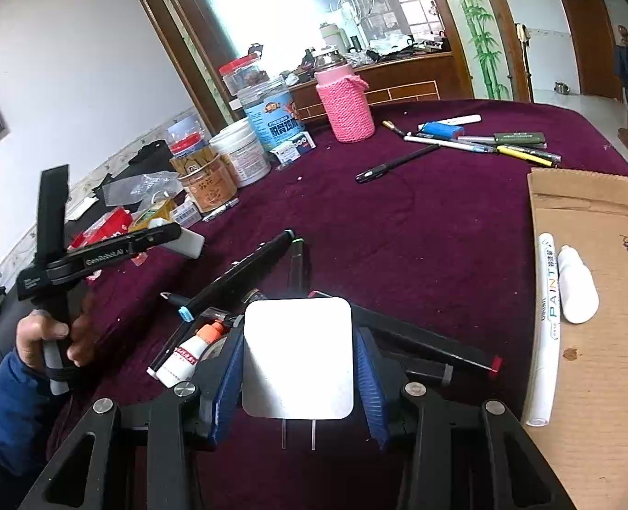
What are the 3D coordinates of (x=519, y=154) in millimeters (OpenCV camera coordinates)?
(264, -129, 273)

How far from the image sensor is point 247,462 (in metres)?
0.135

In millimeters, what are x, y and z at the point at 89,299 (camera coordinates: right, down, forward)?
(-213, 41, 204)

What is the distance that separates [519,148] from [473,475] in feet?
1.258

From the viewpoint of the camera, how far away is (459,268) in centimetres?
19.7

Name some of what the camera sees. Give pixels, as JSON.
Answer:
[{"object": "blue sleeve", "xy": [7, 396]}]

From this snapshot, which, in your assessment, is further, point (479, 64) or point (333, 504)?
point (479, 64)

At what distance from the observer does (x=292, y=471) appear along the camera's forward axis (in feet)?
0.410

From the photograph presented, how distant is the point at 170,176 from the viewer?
3.859ft

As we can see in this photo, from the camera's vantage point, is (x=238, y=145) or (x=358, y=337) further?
(x=238, y=145)

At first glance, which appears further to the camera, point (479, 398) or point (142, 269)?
point (142, 269)

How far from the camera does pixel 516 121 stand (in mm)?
357

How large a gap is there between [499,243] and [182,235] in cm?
30.4

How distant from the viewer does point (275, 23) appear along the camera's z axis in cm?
112.4

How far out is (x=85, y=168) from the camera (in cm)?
110.3

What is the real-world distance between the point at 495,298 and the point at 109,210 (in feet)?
4.608

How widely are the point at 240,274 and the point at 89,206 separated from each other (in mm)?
1304

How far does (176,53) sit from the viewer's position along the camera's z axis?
1237mm
